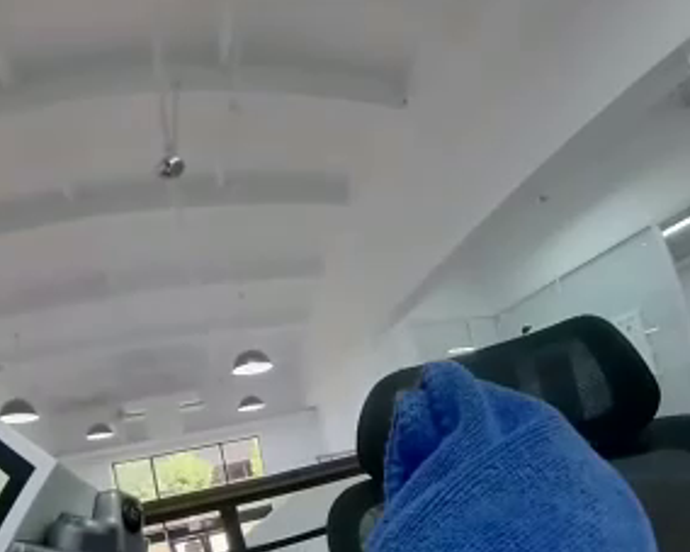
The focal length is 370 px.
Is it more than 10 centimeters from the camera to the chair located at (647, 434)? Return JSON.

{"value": true}

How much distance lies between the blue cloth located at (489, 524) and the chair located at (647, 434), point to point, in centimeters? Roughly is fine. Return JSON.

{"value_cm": 40}

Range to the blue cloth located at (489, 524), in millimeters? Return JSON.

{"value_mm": 65}

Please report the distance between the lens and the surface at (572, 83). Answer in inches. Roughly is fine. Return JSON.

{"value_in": 61}

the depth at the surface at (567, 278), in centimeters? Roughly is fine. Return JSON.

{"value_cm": 371}

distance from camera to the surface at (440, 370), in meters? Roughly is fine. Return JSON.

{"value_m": 0.10}

